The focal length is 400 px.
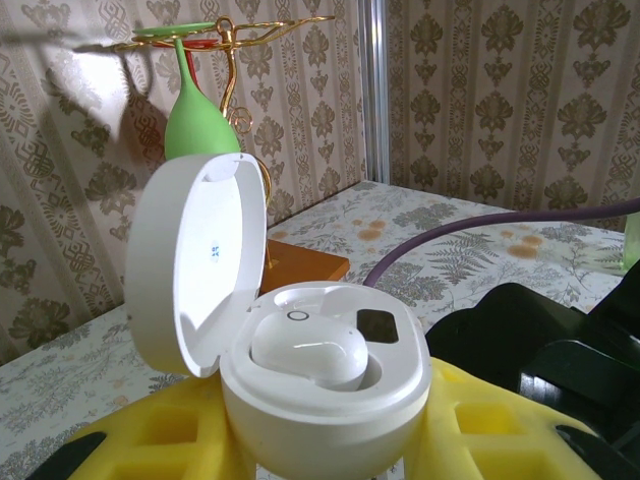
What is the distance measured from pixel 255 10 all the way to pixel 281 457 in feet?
2.29

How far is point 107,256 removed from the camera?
55.8 centimetres

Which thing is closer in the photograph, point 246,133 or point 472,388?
point 472,388

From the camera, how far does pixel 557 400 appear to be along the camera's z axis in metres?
0.13

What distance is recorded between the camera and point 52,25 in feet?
1.48

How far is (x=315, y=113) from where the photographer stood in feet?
2.56

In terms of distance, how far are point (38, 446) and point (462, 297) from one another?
0.49 m

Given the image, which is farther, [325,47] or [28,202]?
[325,47]

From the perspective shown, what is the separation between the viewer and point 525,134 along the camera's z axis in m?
0.69

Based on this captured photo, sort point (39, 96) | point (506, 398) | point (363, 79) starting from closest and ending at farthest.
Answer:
point (506, 398), point (39, 96), point (363, 79)

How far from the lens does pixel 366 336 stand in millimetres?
82

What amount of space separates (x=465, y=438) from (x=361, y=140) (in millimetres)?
883

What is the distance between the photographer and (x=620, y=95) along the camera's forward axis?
0.58m

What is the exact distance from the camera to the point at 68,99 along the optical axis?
479 mm

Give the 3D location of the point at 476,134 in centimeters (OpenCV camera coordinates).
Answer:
(30.2, -20.3, 75.8)

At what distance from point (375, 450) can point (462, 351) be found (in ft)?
0.34

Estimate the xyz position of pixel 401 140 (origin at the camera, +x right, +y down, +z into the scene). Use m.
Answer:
(0.182, -0.221, 0.883)
